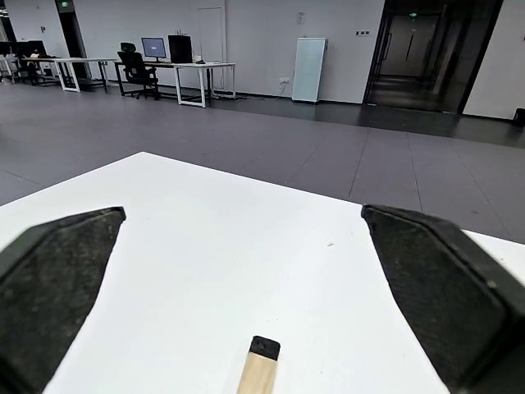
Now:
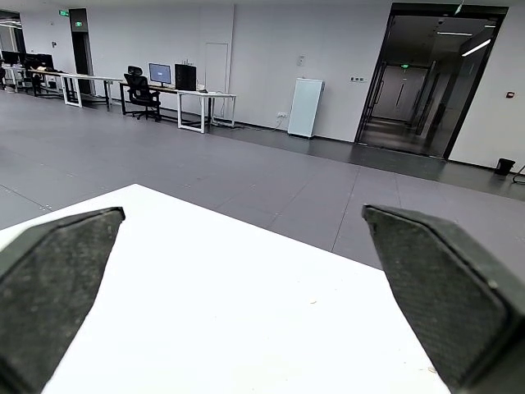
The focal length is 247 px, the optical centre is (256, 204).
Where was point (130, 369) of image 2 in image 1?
[158, 310]
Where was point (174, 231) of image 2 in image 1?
[185, 191]
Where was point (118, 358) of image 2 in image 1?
[145, 301]
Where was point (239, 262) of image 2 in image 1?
[253, 214]
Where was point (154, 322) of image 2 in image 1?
[176, 269]
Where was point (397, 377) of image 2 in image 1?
hidden
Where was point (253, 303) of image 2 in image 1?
[271, 249]
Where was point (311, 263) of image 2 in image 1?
[326, 212]
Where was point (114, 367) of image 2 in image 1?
[141, 309]
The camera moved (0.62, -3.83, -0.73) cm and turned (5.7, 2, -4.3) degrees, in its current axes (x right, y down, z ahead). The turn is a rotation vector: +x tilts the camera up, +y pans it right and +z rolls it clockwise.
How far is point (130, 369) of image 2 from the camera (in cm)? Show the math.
Match in image 1: (158, 310)
Lens distortion: small
Corrected for the turn = (158, 310) rotated by (-5.7, -2, 4.3) degrees = (134, 334)
Parallax in y = 334 - 369 = -35 px
Pixels from centre = 334 - 204 = 130 px
Depth = (focal length * move down - pixels from centre * move ahead) / parallax = (247 * (-3.83) - 130 * (-0.73)) / (-35) = (-946.01 - (-94.9)) / (-35) = -851.11 / (-35) = 24.3 cm
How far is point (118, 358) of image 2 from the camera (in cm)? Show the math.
Match in image 1: (145, 301)
Lens distortion: small
Corrected for the turn = (145, 301) rotated by (-5.7, -2, 4.3) degrees = (121, 323)
Parallax in y = 323 - 358 = -35 px
Pixels from centre = 323 - 204 = 119 px
Depth = (focal length * move down - pixels from centre * move ahead) / parallax = (247 * (-3.83) - 119 * (-0.73)) / (-35) = (-946.01 - (-86.87)) / (-35) = -859.14 / (-35) = 24.5 cm
